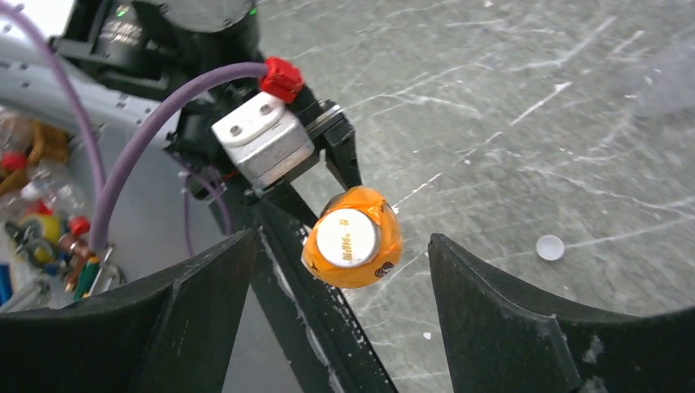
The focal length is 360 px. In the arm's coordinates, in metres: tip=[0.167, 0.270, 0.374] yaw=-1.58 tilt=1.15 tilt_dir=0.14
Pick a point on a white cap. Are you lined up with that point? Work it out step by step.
White cap: at (348, 237)
Where the gripper would land if it went straight down: (363, 247)
Gap right in the picture ≈ -0.007 m
Gap up in the picture ≈ 0.005 m
Picture right, in the arm's axes = (cos(yaw), sin(yaw)) = (cos(-1.58), sin(-1.58)) = (-0.009, -1.000)
Picture up, in the arm's axes = (-sin(yaw), cos(yaw)) = (1.000, -0.009)
Move = gap right × picture right + gap up × picture up = -0.007 × (-0.009, -1.000) + 0.005 × (1.000, -0.009) = (0.005, 0.007) m
Target = tip + move = (0.167, 0.270) + (0.005, 0.007) = (0.172, 0.277) m
Distance to move = √(0.005² + 0.007²) = 0.009 m
Lined up (within 0.02 m)? 0.009 < 0.02, so yes
